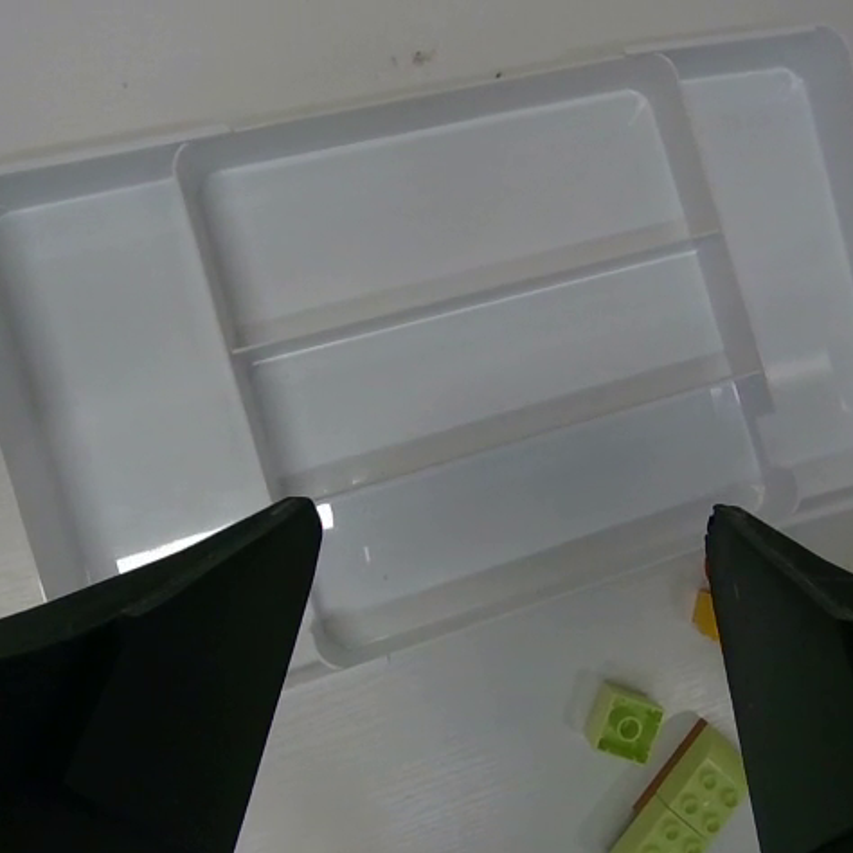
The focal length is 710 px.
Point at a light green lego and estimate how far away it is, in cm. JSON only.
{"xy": [623, 727], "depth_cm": 38.1}
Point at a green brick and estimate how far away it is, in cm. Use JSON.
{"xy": [702, 790], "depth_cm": 37.1}
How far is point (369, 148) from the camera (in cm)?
38.0
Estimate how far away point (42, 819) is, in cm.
7.0
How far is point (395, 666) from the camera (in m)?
0.37
